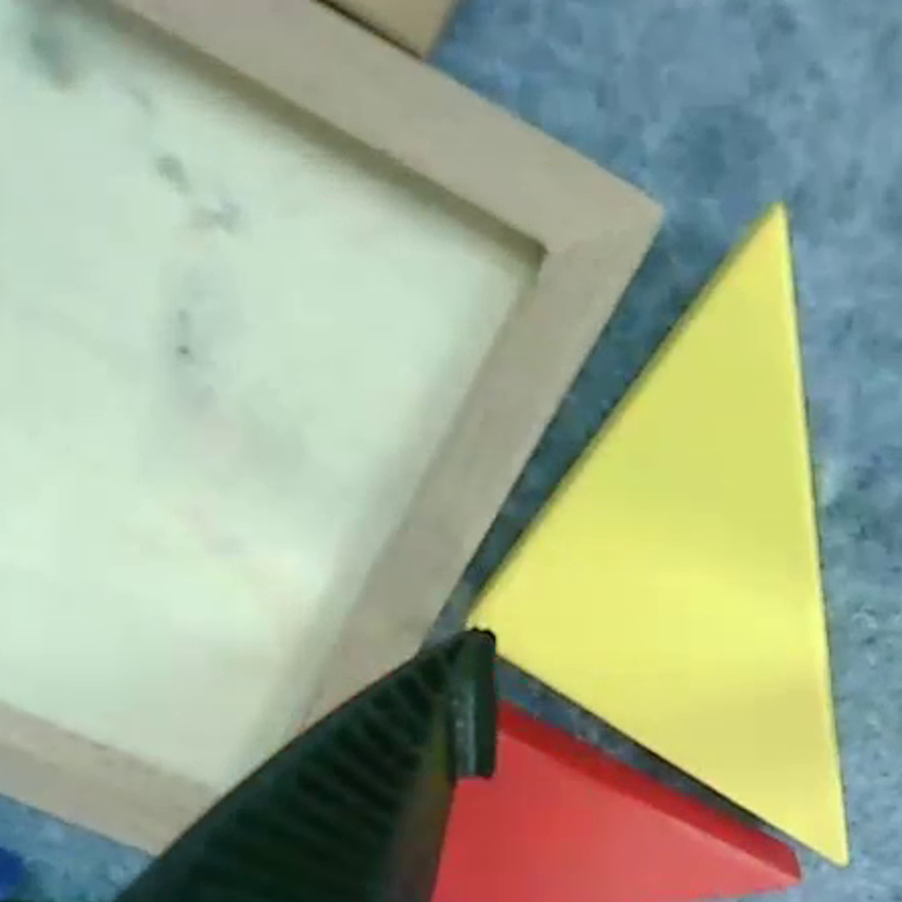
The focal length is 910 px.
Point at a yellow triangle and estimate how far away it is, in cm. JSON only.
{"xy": [660, 591], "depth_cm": 12.3}
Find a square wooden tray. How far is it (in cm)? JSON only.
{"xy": [247, 302], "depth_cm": 11.5}
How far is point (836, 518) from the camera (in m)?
0.13
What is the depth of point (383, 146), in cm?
10.1
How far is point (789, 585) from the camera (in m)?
0.12
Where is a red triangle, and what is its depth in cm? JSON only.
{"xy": [571, 838], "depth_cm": 14.0}
